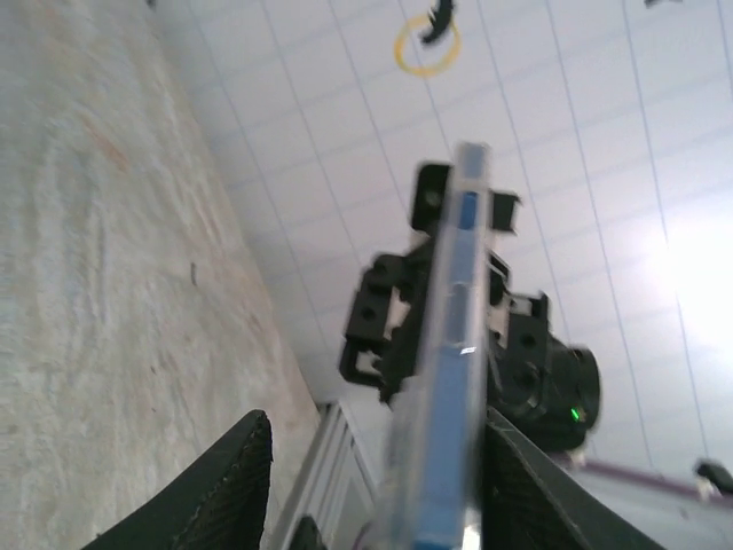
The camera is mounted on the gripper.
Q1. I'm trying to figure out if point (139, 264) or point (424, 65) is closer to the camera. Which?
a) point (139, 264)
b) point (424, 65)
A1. a

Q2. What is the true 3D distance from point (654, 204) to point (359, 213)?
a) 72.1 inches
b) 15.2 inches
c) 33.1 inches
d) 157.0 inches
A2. b

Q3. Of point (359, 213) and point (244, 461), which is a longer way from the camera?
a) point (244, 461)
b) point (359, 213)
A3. b

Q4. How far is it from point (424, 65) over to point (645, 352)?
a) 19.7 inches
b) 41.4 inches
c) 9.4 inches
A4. a

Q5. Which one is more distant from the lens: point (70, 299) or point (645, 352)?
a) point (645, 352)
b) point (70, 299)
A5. a

